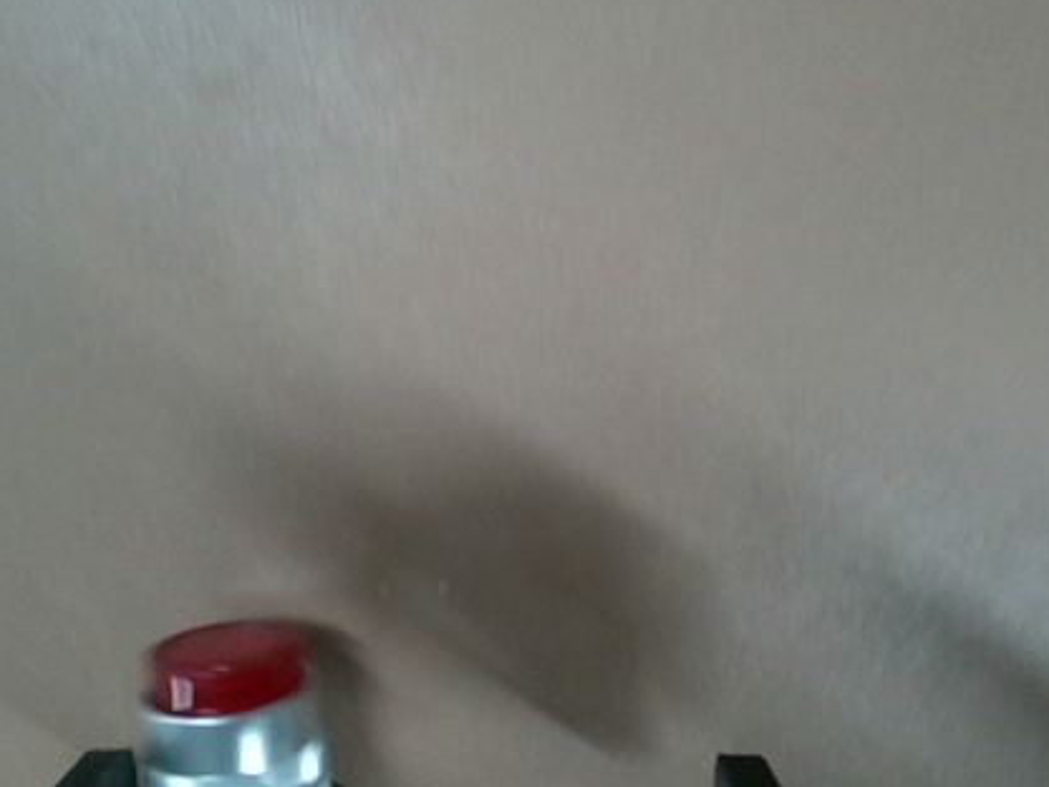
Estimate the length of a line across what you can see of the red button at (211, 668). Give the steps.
Actual size ≈ 2.2 cm
Endpoints: (150, 668), (303, 668)
Apparent size = 303 - 150 = 153 px
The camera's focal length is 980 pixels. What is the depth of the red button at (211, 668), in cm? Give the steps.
Depth = focal length · actual size / apparent size = 980 · 2.2 / 153 = 14.1 cm
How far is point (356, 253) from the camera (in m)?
0.157
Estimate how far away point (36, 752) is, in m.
0.171
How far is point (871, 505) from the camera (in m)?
0.162
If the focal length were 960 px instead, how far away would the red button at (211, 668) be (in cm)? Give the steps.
Depth = focal length · actual size / apparent size = 960 · 2.2 / 153 = 13.8 cm
